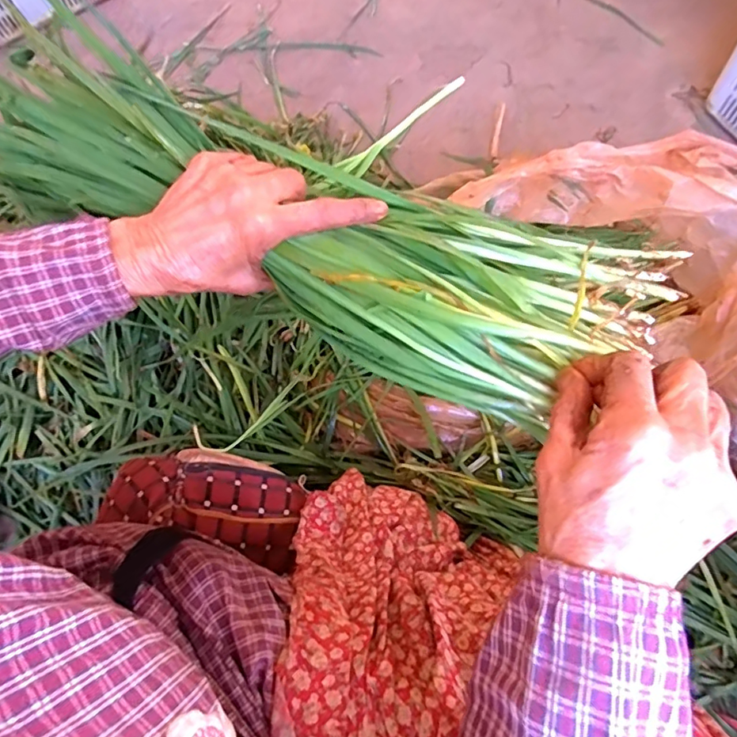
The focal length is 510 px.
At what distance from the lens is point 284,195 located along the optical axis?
0.33 metres

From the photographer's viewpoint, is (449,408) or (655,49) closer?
(449,408)

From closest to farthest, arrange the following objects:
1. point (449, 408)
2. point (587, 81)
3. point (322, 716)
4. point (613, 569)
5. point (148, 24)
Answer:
1. point (613, 569)
2. point (322, 716)
3. point (449, 408)
4. point (587, 81)
5. point (148, 24)

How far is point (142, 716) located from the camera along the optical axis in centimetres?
20.1

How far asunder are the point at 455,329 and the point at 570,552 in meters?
0.13

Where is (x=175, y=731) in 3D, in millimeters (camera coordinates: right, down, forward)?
(-79, 149, 203)

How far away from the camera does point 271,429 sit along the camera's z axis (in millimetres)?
692

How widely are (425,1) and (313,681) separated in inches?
52.29

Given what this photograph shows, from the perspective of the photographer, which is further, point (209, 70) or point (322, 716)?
point (209, 70)

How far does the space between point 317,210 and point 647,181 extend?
0.48 meters

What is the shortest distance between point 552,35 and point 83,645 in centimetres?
131.4

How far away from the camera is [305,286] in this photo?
1.066 ft

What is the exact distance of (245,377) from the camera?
704 millimetres

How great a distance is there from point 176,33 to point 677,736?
1.41 metres

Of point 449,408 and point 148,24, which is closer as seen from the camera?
point 449,408

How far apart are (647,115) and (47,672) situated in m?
1.20

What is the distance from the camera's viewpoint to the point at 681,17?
43.98 inches

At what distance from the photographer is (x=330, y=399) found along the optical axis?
0.68 meters

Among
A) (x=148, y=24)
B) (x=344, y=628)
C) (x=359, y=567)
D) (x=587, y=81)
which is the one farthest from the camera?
(x=148, y=24)

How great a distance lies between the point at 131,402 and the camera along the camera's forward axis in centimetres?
66.3

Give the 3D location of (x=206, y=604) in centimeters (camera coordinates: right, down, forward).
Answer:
(-11.2, 16.2, 34.2)

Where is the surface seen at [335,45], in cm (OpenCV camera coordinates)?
(-7.3, -69.2, 110.0)

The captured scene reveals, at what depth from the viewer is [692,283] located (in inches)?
29.45
